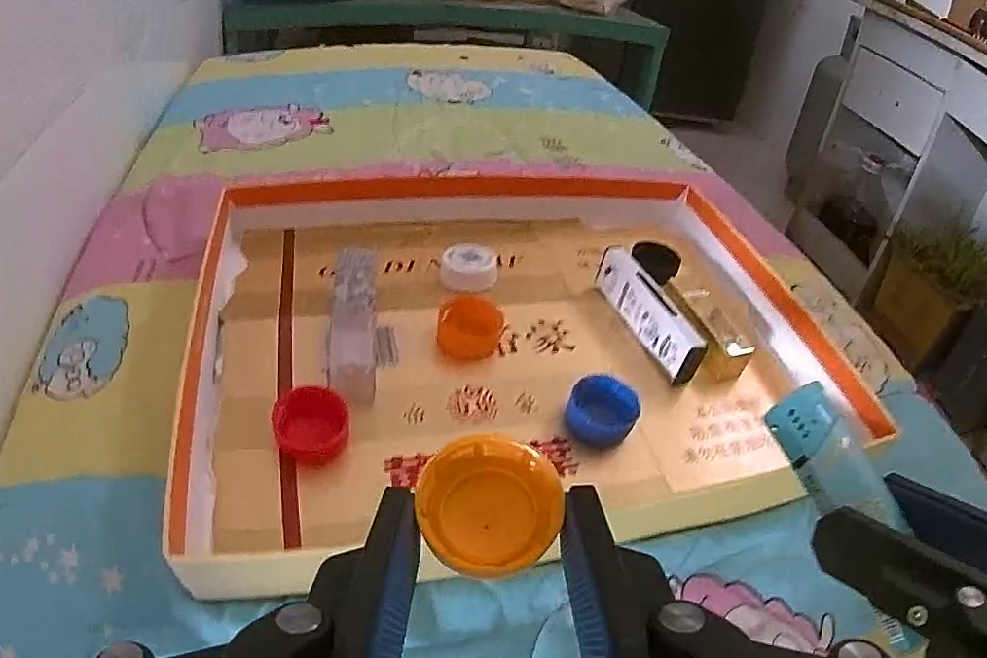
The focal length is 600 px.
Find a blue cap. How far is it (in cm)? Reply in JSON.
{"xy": [603, 409], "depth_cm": 25.4}
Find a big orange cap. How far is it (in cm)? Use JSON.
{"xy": [491, 506], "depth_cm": 12.4}
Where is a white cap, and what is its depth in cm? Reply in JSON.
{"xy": [468, 266], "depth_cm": 30.5}
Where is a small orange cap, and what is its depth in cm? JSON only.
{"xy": [471, 326], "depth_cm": 28.0}
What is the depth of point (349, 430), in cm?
23.4
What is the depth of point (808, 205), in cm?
148.0
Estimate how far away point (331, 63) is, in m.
0.608
